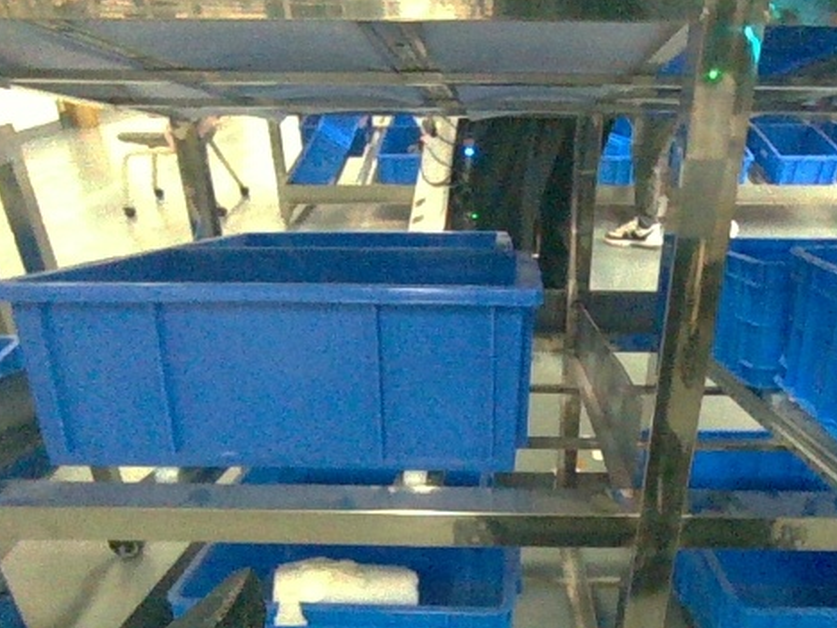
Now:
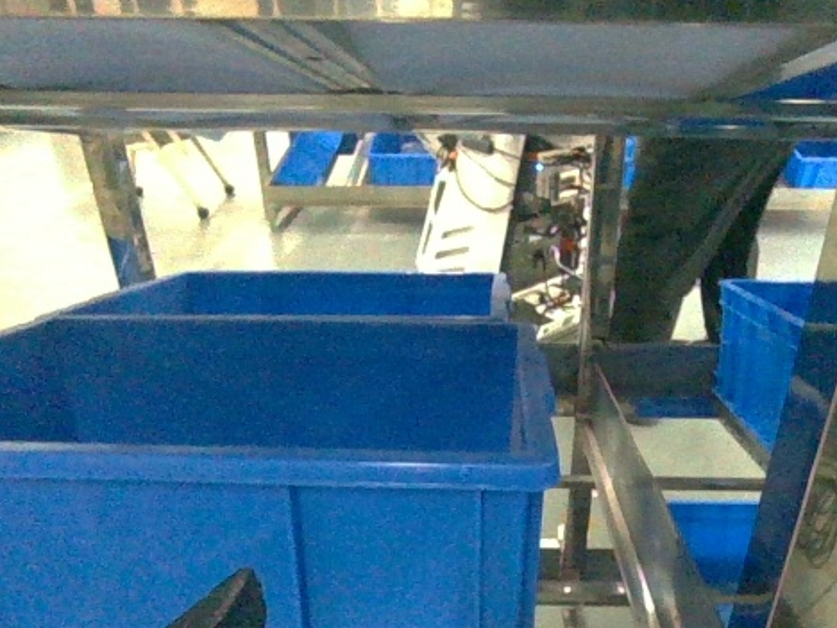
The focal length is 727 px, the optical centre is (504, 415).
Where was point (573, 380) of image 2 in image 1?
[562, 321]
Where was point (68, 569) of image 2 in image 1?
[231, 367]
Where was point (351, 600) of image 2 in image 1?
[411, 386]
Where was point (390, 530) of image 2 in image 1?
[438, 335]
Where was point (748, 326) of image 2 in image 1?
hidden
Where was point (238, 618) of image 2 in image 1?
on the gripper
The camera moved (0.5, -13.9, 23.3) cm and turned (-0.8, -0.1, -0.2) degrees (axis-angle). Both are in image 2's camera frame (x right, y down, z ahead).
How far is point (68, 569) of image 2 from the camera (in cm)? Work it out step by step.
In image 1: (231, 367)
Lens distortion: small
Corrected for the turn = (231, 367) rotated by (0.8, 0.1, 0.2) degrees = (232, 356)
Shift in y = 356 − 569 = -213 px
Pixels from centre = 356 − 415 = -59 px
Depth = (focal length × move down − pixels from centre × move ahead) ÷ shift = (727 × (-13.9) − (-59) × 23.3) ÷ (-213) = (-10105.3 − (-1374.7)) ÷ (-213) = -8730.6 ÷ (-213) = 41.0 cm
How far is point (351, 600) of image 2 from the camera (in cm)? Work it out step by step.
In image 1: (411, 386)
Lens distortion: small
Corrected for the turn = (411, 386) rotated by (0.8, 0.1, 0.2) degrees = (412, 376)
Shift in y = 376 − 600 = -224 px
Pixels from centre = 376 − 415 = -39 px
Depth = (focal length × move down − pixels from centre × move ahead) ÷ shift = (727 × (-13.9) − (-39) × 23.3) ÷ (-224) = (-10105.3 − (-908.7)) ÷ (-224) = -9196.6 ÷ (-224) = 41.1 cm
